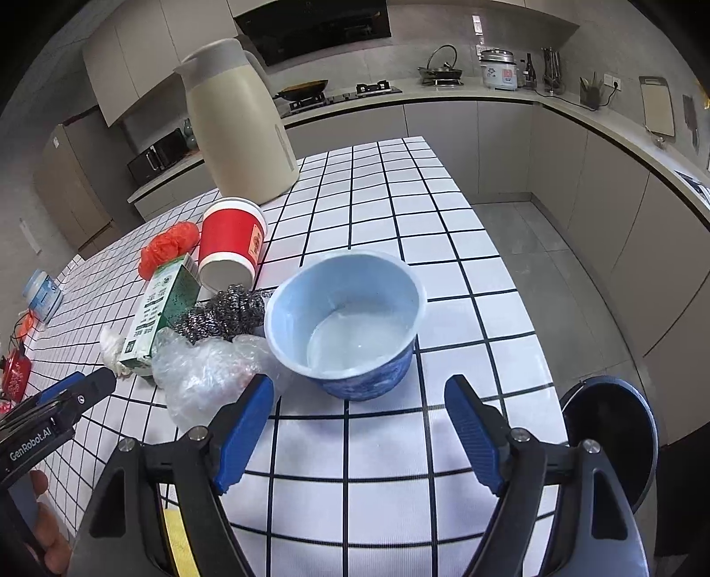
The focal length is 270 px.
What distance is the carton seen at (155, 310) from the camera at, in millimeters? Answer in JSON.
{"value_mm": 204}

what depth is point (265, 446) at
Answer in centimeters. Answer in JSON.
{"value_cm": 14.6}

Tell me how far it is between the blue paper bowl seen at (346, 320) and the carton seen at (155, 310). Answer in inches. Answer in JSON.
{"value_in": 7.2}

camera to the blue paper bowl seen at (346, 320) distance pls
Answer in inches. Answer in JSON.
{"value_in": 7.6}

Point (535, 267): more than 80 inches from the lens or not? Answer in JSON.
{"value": false}

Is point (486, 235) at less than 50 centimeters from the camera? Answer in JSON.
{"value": true}

